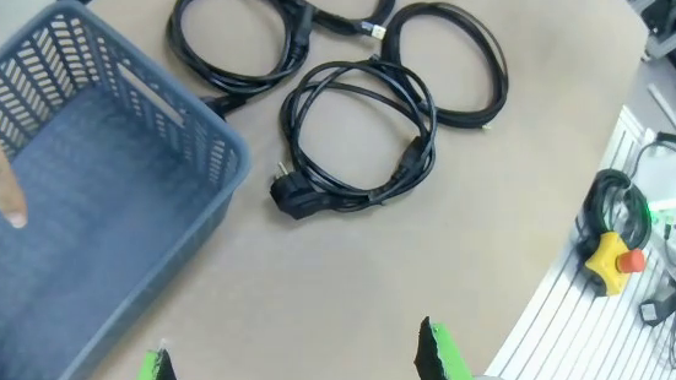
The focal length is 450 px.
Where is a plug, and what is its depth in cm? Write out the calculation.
Pixel: (293, 194)
Opposite edges: (283, 211), (308, 181)
Span in pixels = sqrt((308 - 283)^2 + (211 - 181)^2) = 39 px
True span: about 3.5 cm
Depth = focal length * true span / span in pixels = 450 * 3.5 / 39 = 40.4 cm
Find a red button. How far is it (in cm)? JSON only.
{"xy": [631, 261], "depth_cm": 55.5}
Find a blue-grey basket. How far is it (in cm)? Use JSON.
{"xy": [129, 169], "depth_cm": 39.4}
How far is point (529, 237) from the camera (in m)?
0.464
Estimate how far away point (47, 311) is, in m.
0.356
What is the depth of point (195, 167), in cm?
40.1
